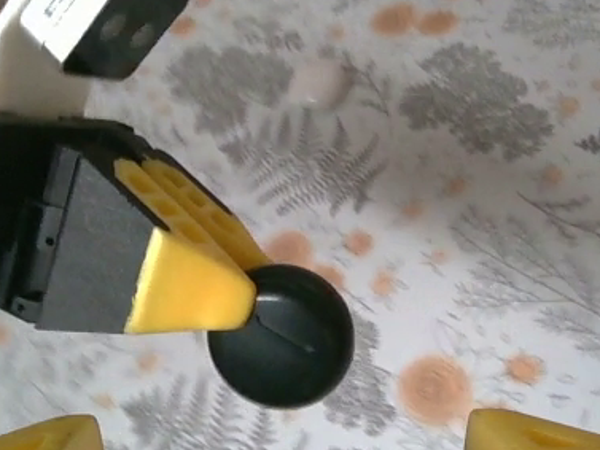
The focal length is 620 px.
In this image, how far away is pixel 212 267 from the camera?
188mm

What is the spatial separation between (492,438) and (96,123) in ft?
0.608

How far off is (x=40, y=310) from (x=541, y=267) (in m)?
0.305

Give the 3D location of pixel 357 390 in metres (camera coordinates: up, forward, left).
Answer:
(-0.104, 0.397, -0.036)

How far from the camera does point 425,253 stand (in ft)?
1.398

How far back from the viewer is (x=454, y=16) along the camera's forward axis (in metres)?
0.524

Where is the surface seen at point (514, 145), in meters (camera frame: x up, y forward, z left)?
(0.056, 0.442, -0.151)

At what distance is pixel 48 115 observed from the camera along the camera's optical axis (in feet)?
0.711

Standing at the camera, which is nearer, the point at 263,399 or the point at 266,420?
the point at 263,399

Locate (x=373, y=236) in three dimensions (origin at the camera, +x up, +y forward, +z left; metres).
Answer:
(-0.008, 0.449, -0.052)

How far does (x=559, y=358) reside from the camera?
363 millimetres

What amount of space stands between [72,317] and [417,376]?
0.251 metres

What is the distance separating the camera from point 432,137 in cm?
47.2

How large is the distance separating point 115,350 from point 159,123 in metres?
0.227

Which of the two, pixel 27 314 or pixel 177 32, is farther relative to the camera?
pixel 177 32

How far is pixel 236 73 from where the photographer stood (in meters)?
0.591

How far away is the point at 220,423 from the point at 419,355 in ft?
0.462

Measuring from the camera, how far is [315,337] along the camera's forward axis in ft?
0.649

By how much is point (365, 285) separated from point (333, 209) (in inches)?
2.76

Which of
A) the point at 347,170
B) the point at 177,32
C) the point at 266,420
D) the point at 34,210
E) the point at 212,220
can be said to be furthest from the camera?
the point at 177,32

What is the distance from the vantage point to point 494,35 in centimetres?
49.8

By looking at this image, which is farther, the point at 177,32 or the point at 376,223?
the point at 177,32

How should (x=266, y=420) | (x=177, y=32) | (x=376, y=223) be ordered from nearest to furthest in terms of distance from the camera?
(x=266, y=420)
(x=376, y=223)
(x=177, y=32)
